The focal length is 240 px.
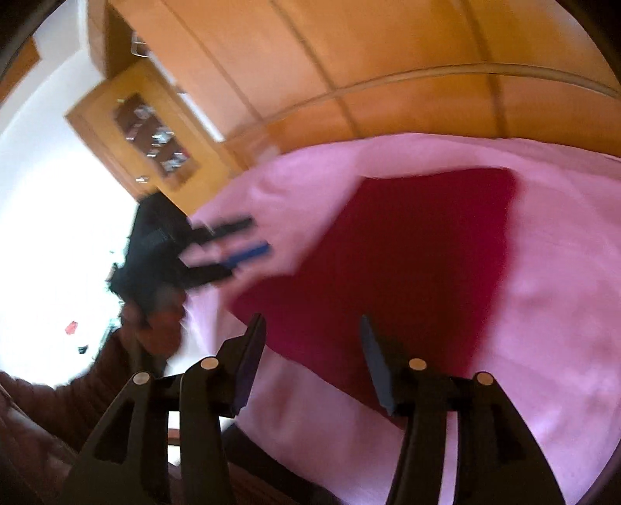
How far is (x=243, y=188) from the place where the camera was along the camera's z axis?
76.2 centimetres

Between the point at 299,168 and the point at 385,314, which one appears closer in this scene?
the point at 385,314

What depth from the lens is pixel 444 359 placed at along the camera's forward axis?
0.617 ft

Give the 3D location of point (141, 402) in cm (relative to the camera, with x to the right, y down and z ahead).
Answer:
(-5.8, 4.9, 5.5)

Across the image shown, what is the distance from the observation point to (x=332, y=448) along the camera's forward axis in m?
0.19

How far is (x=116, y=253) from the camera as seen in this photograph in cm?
177.8

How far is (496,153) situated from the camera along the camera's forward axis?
0.922ft

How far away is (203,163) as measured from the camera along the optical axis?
2.01 metres

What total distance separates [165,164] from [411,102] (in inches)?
90.84

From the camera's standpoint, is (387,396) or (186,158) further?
(186,158)

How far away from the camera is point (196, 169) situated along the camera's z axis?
2.05 m

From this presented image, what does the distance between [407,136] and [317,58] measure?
30.2 cm

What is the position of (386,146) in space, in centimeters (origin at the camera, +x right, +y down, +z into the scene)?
(16.2, -24.7, 45.6)

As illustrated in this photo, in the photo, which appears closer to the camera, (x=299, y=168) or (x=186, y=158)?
(x=299, y=168)

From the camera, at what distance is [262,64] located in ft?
1.70

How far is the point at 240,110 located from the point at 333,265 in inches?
30.90

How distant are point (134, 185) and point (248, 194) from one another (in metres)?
1.92

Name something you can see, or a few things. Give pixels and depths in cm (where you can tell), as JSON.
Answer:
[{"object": "folded red cloth", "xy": [408, 264], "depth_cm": 27.3}, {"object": "pink bed", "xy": [543, 349]}]
